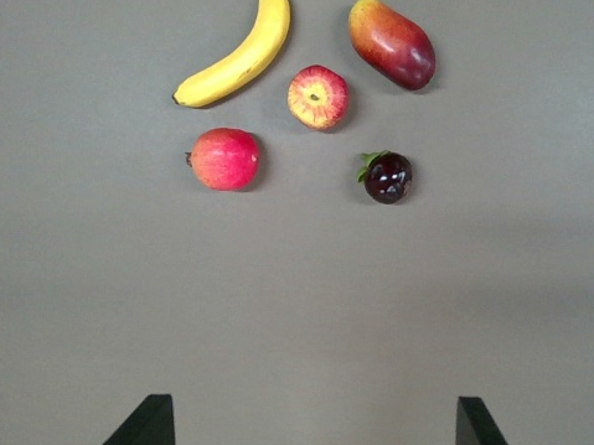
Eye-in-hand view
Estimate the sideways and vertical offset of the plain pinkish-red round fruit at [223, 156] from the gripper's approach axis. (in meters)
Left: 0.131 meters; up: 0.123 meters.
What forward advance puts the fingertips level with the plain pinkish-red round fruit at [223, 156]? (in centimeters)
40.4 centimeters.
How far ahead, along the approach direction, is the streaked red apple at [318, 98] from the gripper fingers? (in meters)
0.395 meters.
